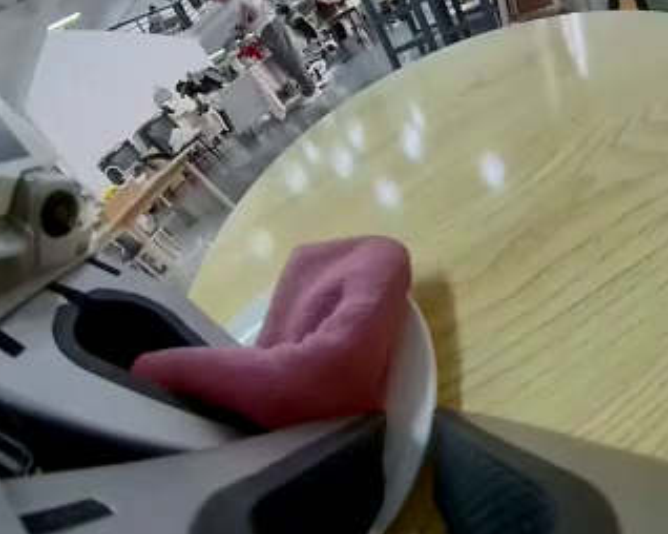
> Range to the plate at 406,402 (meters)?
0.115 m
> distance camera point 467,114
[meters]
0.228 m
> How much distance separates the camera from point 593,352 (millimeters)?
82 mm
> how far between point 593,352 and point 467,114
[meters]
0.217 m
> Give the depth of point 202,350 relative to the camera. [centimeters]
11.2 cm
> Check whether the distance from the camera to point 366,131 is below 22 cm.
No
